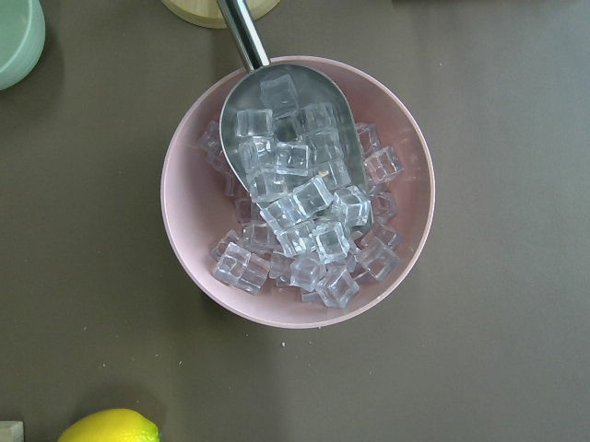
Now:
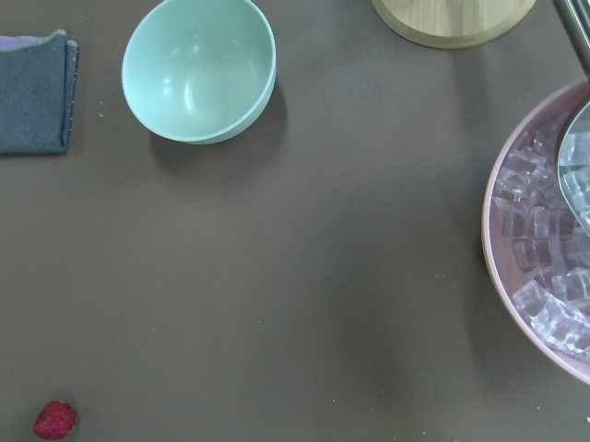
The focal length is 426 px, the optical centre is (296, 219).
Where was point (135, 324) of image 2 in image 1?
out of view
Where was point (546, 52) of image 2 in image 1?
[289, 41]
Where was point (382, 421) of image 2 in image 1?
[124, 345]
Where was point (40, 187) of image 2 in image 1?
out of view
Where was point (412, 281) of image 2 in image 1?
[160, 229]
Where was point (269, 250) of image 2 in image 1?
[39, 196]
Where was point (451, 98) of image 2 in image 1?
[208, 72]
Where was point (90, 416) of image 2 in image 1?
out of view
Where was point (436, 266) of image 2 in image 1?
hidden
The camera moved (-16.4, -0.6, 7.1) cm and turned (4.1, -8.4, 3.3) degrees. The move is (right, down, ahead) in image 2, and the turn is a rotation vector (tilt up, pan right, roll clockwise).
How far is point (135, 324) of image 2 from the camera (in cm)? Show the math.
Match in image 1: out of view, so can't triangulate
Depth ≈ 39.0 cm
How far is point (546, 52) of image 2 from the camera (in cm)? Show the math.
Match in image 1: (289, 41)
Lens distortion: small
With the camera's turn undone = (289, 41) rotated by (-4.1, 8.4, -3.3) degrees = (342, 74)
Shift in x = 342 - 546 = -204 px
Pixels from centre = 342 - 296 = 46 px
Depth = (focal length · move right - pixels from centre · move ahead) / shift = (426 · (-16.4) - 46 · 7.1) / (-204) = (-6986.4 - 326.6) / (-204) = -7313 / (-204) = 35.8 cm
